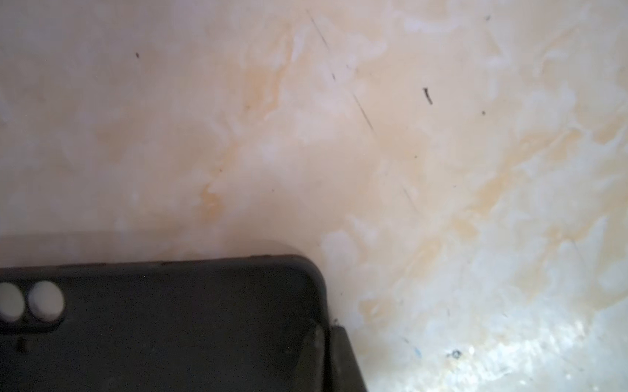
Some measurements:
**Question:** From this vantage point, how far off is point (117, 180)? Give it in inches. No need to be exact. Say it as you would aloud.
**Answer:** four inches

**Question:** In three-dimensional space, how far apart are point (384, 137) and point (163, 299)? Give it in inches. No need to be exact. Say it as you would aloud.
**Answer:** four inches

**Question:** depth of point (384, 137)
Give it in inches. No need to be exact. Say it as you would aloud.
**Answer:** four inches

